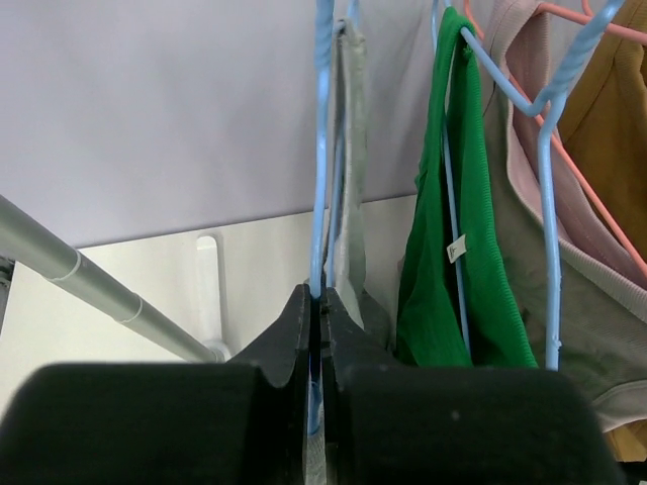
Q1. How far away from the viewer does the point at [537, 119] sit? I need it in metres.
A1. It's 0.278 metres away.

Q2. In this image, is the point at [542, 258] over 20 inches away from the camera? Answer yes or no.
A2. No.

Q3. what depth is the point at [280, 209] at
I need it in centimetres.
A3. Close to 59.2 centimetres.

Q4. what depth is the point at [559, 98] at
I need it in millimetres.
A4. About 128 millimetres.

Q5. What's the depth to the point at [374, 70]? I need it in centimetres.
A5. About 38.2 centimetres from the camera.

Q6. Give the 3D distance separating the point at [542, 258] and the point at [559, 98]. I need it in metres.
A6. approx 0.182 metres

